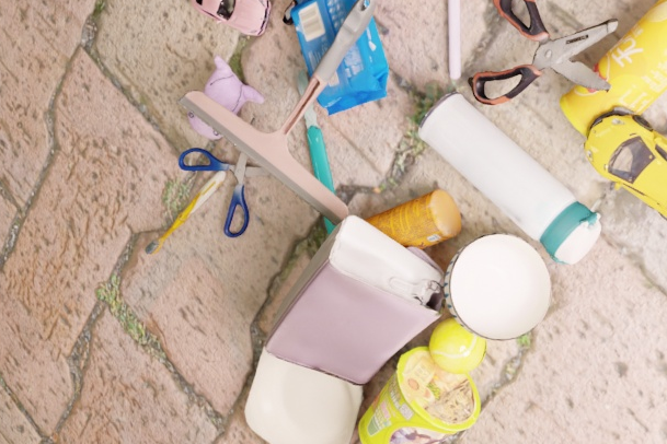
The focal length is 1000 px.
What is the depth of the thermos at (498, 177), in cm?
108.6
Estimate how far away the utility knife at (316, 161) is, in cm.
124.5
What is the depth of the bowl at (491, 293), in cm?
110.3
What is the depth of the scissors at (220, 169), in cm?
131.4
